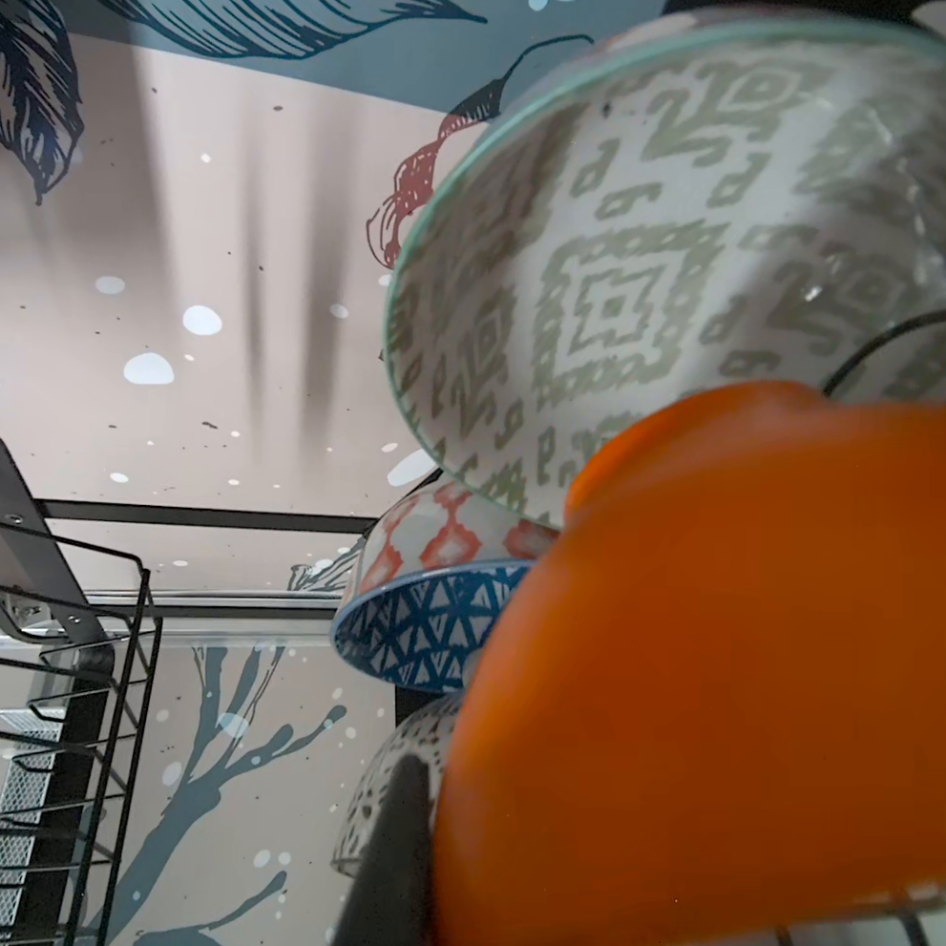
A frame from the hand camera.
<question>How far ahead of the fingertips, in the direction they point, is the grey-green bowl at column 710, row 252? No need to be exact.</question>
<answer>9 cm</answer>
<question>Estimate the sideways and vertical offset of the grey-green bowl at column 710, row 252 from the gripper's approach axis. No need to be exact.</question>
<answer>Right 6 cm; up 5 cm</answer>
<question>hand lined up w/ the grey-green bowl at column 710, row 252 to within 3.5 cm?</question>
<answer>No</answer>
